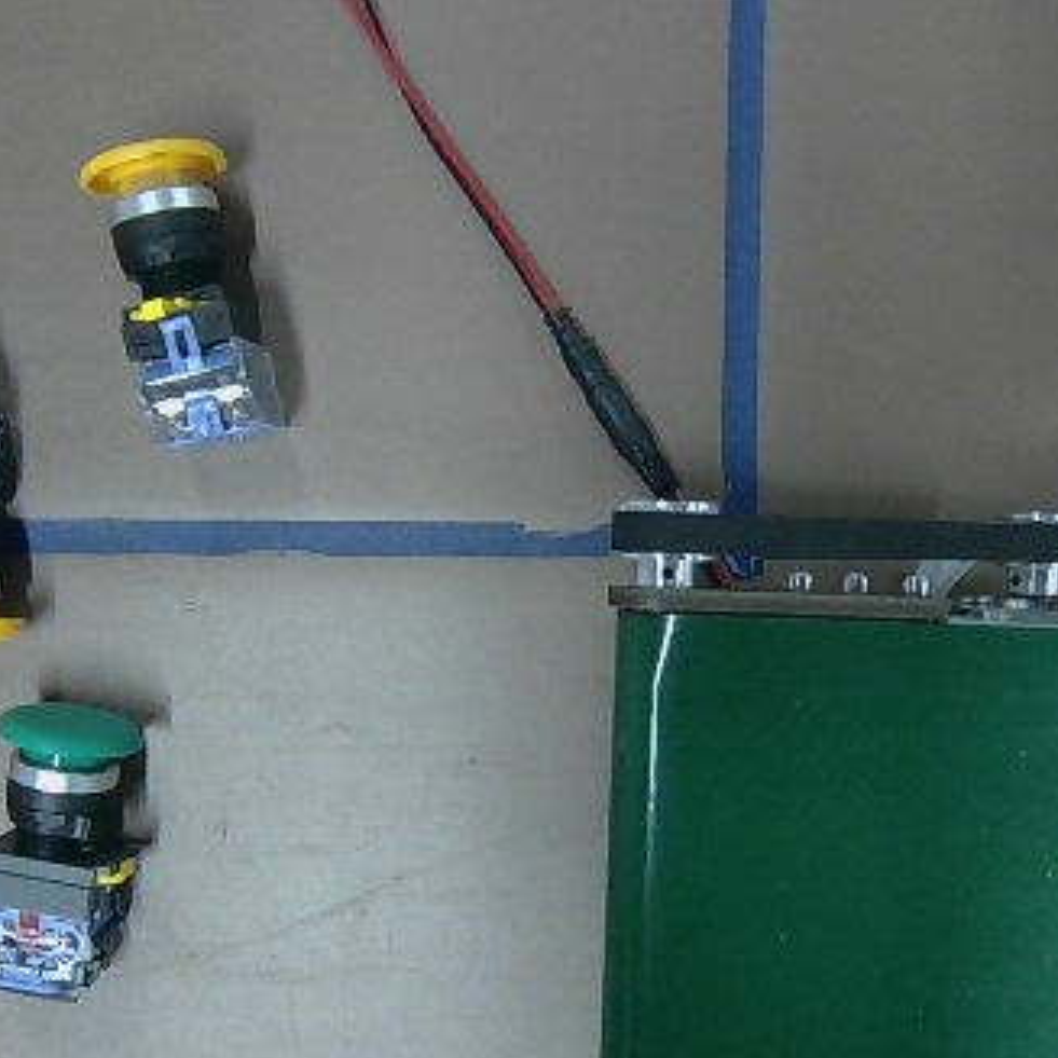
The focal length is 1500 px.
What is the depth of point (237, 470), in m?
0.430
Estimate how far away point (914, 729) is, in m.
0.366
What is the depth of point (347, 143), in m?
0.418
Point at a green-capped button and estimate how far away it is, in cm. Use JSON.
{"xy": [59, 736], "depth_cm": 40.8}
